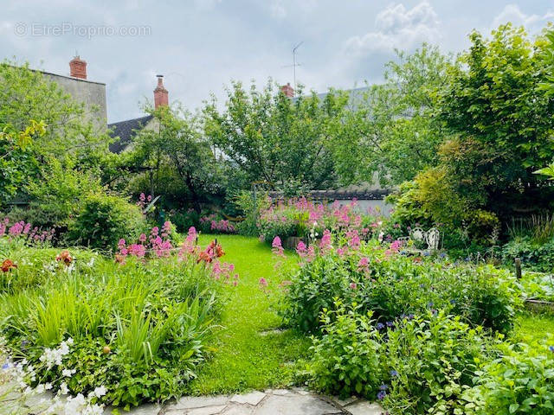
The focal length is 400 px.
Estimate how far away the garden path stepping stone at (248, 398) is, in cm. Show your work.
Edge pixels: (233, 395), (263, 399)
Actual size: about 20.7 cm
Size in the image = sqrt((263 - 233)^2 + (399 - 395)^2) = 30 px
Depth = focal length * actual size / size in the image = 400 * 20.7 / 30 = 276.0 cm
